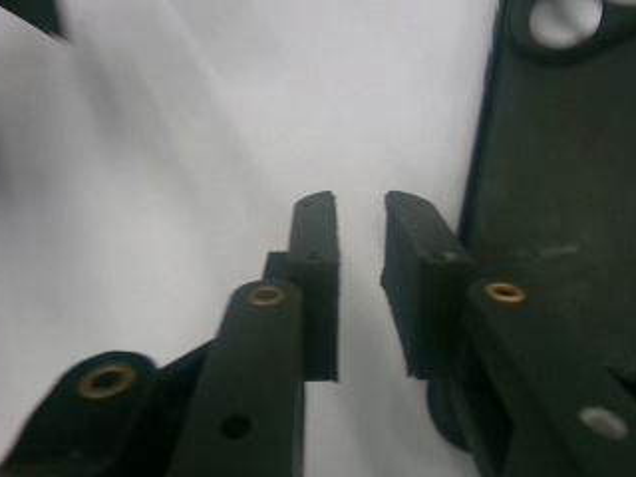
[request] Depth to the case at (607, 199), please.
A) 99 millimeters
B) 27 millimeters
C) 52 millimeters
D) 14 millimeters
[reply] A
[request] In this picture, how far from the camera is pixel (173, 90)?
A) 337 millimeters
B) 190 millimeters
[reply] B
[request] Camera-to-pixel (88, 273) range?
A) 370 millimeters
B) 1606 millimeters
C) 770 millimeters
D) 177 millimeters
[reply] D
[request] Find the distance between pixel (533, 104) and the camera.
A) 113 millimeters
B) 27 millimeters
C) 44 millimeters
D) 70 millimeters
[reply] A
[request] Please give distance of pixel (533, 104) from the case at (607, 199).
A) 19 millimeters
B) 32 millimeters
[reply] B
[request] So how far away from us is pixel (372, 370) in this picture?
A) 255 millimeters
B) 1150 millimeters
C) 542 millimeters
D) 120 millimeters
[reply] D
